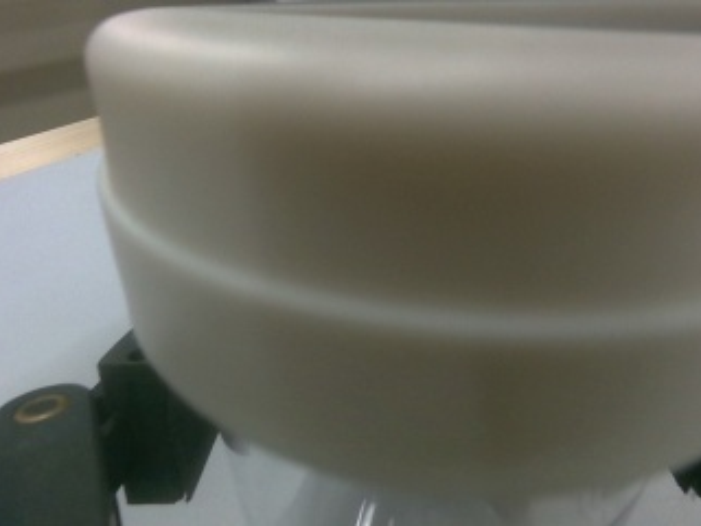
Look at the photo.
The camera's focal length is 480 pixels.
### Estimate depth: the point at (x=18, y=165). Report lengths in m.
0.32 meters.

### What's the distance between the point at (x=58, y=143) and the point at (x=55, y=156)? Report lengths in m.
0.02 meters.

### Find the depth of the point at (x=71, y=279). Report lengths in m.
0.20 meters.

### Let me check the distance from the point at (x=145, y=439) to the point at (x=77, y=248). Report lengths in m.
0.18 meters.

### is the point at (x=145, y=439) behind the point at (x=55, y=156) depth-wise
No.

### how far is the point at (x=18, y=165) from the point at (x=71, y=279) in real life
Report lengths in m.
0.17 meters.

